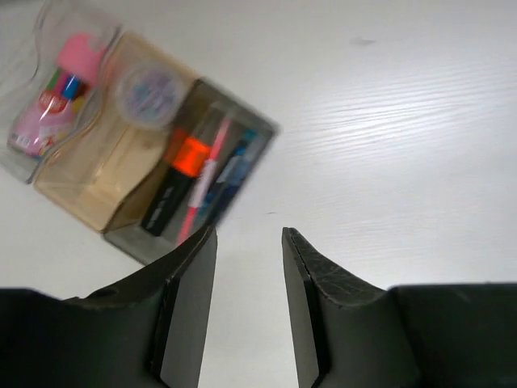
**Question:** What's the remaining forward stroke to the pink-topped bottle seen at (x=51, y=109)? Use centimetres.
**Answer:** 17

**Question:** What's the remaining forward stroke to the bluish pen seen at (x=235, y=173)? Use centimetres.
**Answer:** 14

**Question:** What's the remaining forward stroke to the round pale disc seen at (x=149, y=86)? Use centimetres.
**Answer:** 17

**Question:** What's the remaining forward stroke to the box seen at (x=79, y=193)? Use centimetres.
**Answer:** 12

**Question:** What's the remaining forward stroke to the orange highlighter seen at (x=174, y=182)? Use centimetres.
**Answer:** 13

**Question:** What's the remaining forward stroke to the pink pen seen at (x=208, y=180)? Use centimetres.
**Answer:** 13

